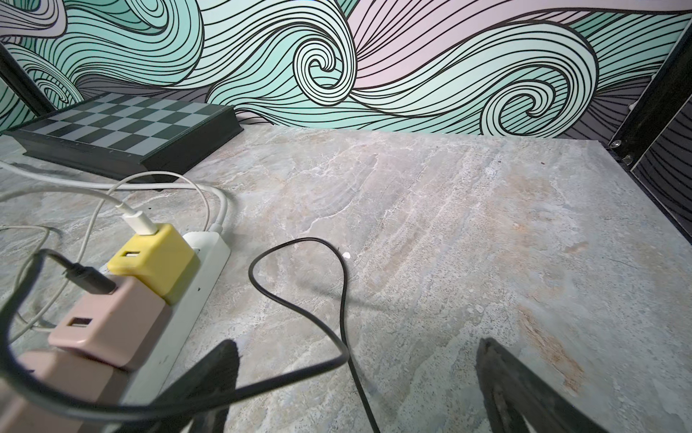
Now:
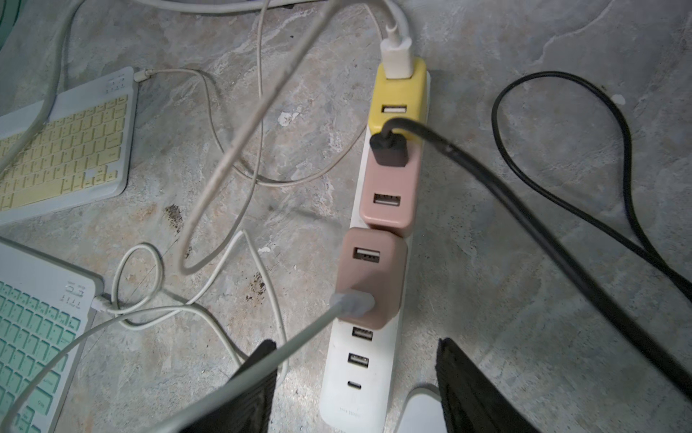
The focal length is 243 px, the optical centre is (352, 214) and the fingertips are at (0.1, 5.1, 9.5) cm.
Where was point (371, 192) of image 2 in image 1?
[71, 316]
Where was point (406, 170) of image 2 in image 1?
[111, 296]
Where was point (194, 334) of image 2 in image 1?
out of view
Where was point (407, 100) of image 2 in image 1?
[142, 248]
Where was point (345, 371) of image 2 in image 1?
out of view
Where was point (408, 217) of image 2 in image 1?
[88, 336]
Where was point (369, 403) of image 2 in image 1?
out of view
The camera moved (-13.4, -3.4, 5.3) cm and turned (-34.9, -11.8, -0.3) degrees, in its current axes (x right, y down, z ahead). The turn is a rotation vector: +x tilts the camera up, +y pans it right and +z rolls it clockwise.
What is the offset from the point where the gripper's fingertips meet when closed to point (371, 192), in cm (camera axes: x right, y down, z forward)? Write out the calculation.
Match in image 1: (71, 316)
Lens distortion: small
Corrected for the turn = (71, 316) rotated by (34.9, 11.8, 0.3) degrees = (175, 156)
Parallax in x = 175 - 371 = -196 px
Pixels from centre = 175 - 352 = -177 px
Depth = (focal length × move right - pixels from centre × move ahead) / parallax = (243 × (-13.4) - (-177) × 5.3) / (-196) = (-3256.2 - (-938.1)) / (-196) = -2318.1 / (-196) = 11.8 cm
Right of the camera = (x - centre x) × depth / focal length = (371 - 352) × 11.8 / 243 = 0.9 cm
Down from the camera = (y - centre y) × depth / focal length = (192 - 214) × 11.8 / 243 = -1.1 cm
From the fingertips = (right, down, depth) - fingertips = (0.9, -1.1, 11.8) - (0.1, 5.1, 9.5) = (0.8, -6.2, 2.3) cm
Would closing now pinch that exact spot? no
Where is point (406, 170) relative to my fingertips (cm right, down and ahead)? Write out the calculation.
Match in image 1: (111, 296)
Lens distortion: small
Corrected for the turn = (111, 296) rotated by (34.9, 11.8, 0.3) degrees = (196, 141)
Parallax in x = 196 - 406 = -210 px
Pixels from centre = 196 - 352 = -156 px
Depth = (focal length × move right - pixels from centre × move ahead) / parallax = (243 × (-13.4) - (-156) × 5.3) / (-210) = (-3256.2 - (-826.8)) / (-210) = -2429.4 / (-210) = 11.6 cm
Right of the camera = (x - centre x) × depth / focal length = (406 - 352) × 11.6 / 243 = 2.6 cm
Down from the camera = (y - centre y) × depth / focal length = (170 - 214) × 11.6 / 243 = -2.1 cm
From the fingertips = (right, down, depth) - fingertips = (2.6, -2.1, 11.6) - (0.1, 5.1, 9.5) = (2.5, -7.2, 2.1) cm
Would closing now pinch that exact spot? no
